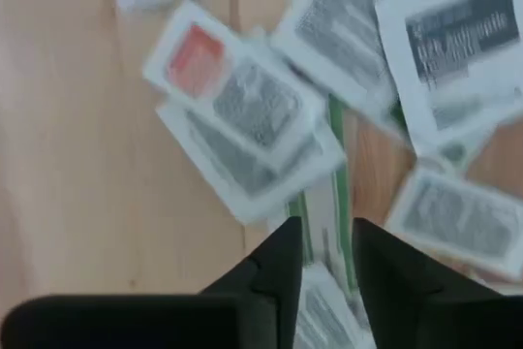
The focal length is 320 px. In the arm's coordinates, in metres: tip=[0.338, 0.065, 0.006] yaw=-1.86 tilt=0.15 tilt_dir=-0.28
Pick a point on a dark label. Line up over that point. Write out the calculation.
Dark label: at (462, 30)
Where the gripper would land: (324, 212)
Gap right in the image ≈ 0.046 m
Gap up in the image ≈ 0.068 m
Image right, in the arm's axes = (cos(yaw), sin(yaw)) = (cos(-1.86), sin(-1.86)) = (-0.285, -0.958)
Image up, in the arm's axes = (-sin(yaw), cos(yaw)) = (0.958, -0.285)
Move = gap right × image right + gap up × image up = 0.046 × (-0.285, -0.958) + 0.068 × (0.958, -0.285) = (0.052, -0.063) m
New position = tip + move = (0.338, 0.065) + (0.052, -0.063) = (0.390, 0.002) m
Length of the move = √(0.052² + (-0.063)²) = 0.082 m
Lined up before moving (within 0.02 m)? 0.082 ≥ 0.02, so no
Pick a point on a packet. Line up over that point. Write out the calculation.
Packet: at (249, 98)
Where the gripper would land: (324, 212)
Gap right in the image ≈ -0.029 m
Gap up in the image ≈ 0.045 m
Image right, in the arm's axes = (cos(yaw), sin(yaw)) = (cos(-1.86), sin(-1.86)) = (-0.285, -0.958)
Image up, in the arm's axes = (-sin(yaw), cos(yaw)) = (0.958, -0.285)
Move = gap right × image right + gap up × image up = -0.029 × (-0.285, -0.958) + 0.045 × (0.958, -0.285) = (0.051, 0.015) m
New position = tip + move = (0.338, 0.065) + (0.051, 0.015) = (0.389, 0.080) m
Length of the move = √(0.051² + 0.015²) = 0.053 m
Lined up before moving (within 0.02 m)? 0.053 ≥ 0.02, so no
